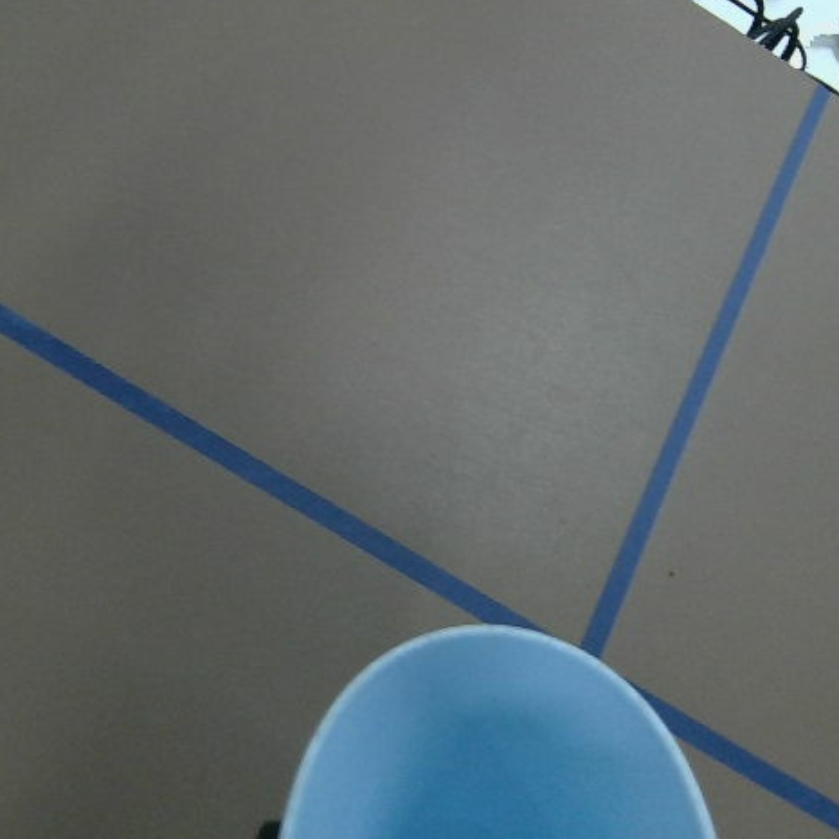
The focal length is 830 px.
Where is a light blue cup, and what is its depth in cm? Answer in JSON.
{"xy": [485, 731], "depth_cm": 17.4}
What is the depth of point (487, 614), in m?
0.334
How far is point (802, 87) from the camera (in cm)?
50.7
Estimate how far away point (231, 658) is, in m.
0.303
